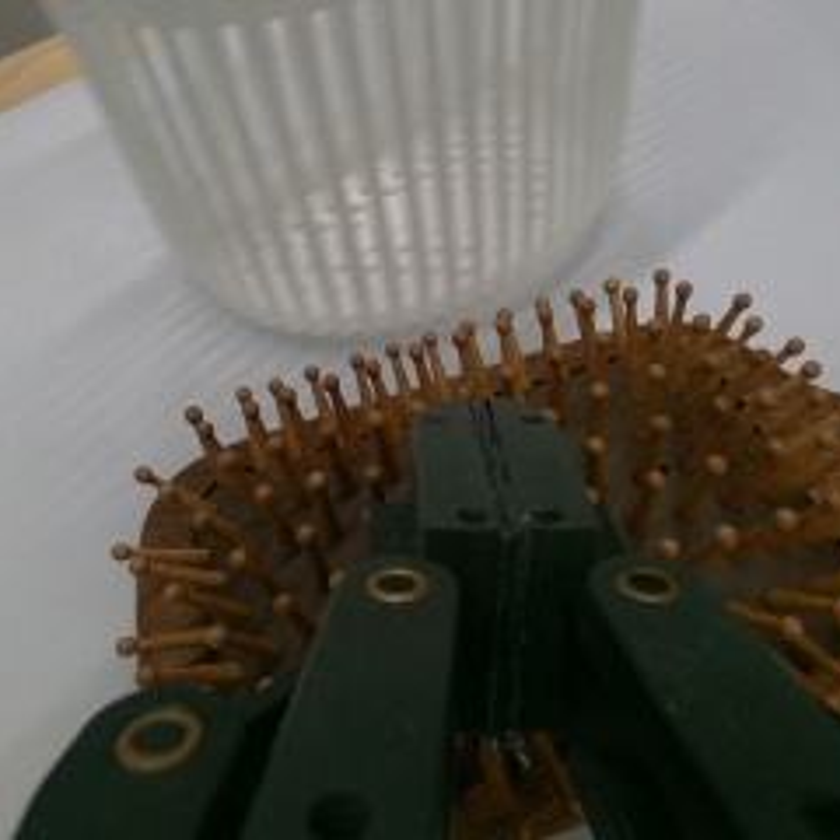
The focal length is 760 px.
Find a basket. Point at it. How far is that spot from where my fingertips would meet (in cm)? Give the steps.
Where the fingertips would meet: at (464, 471), depth ≈ 11.4 cm
Basket: at (358, 155), depth ≈ 14.0 cm
Ahead = object depth − fingertip depth = 14.0 − 11.4 = 2.6 cm
Right of the fingertips ≈ -1.7 cm
Down from the fingertips ≈ -5.6 cm
Total distance = √(ahead² + right² + down²) = √(2.6² + (-1.7)² + (-5.6)²) = 6.4 cm
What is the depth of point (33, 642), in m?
0.146
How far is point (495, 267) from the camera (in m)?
0.175
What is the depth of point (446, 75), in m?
0.134
